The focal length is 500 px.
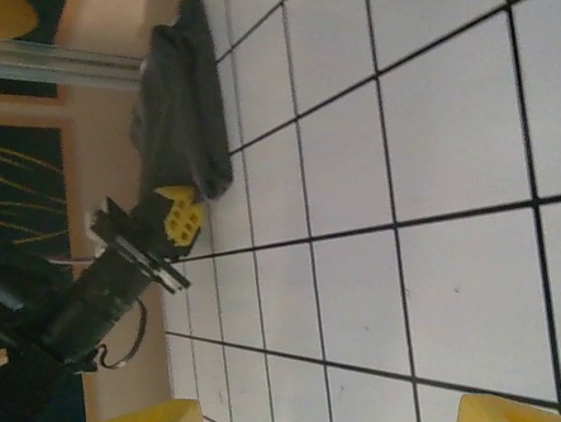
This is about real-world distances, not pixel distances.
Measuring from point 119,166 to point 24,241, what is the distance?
0.173 meters

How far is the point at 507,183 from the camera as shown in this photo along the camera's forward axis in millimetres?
249

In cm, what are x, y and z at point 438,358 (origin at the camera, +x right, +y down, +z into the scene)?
(9.6, 8.9, 29.1)

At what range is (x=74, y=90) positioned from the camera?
0.785 meters

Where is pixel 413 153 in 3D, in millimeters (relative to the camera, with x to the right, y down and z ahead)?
(82, -35, 305)

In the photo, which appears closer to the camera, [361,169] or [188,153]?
[361,169]

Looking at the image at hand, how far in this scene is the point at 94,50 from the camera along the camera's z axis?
2.491 feet

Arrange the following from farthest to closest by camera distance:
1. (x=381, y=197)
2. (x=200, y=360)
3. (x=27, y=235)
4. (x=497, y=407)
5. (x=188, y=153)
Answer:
1. (x=27, y=235)
2. (x=200, y=360)
3. (x=188, y=153)
4. (x=381, y=197)
5. (x=497, y=407)

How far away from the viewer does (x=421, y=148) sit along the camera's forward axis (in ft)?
0.981

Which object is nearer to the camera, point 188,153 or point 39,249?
point 188,153

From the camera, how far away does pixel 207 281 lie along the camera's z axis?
1.965 ft

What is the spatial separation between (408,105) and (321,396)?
0.792 feet

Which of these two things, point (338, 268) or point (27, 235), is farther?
point (27, 235)

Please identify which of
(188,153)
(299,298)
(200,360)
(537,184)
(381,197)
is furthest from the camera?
(200,360)

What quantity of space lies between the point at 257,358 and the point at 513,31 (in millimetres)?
372

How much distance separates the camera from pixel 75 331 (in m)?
0.439

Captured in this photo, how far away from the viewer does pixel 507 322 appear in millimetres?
250

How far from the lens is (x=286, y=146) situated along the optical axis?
430mm

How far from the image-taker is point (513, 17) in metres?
0.243

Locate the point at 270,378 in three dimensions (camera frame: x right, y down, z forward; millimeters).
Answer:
(-10, 161, 476)

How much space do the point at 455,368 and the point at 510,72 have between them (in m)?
0.165

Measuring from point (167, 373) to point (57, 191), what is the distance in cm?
31.6

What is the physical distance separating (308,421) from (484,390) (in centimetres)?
19.9
